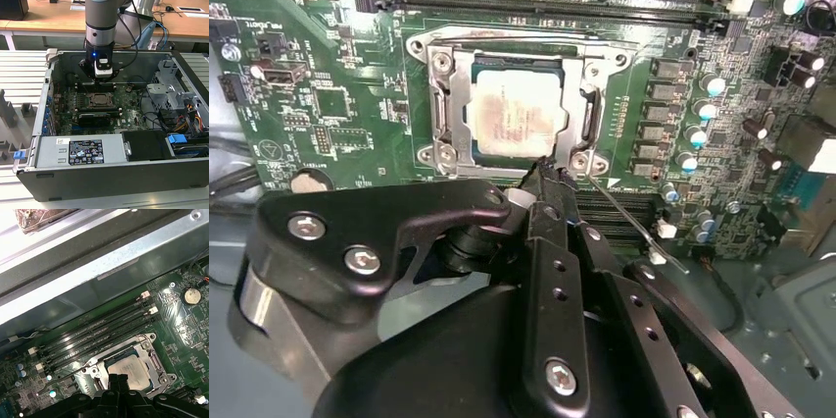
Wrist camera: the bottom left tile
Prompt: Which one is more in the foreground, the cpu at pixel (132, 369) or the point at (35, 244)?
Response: cpu at pixel (132, 369)

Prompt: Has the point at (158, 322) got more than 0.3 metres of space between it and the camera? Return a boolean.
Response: false

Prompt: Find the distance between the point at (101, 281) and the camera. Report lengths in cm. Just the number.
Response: 12.2

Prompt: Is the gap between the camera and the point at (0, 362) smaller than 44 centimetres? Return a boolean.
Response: true

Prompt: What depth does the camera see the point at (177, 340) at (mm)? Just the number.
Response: 212

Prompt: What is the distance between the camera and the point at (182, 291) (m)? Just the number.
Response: 0.216

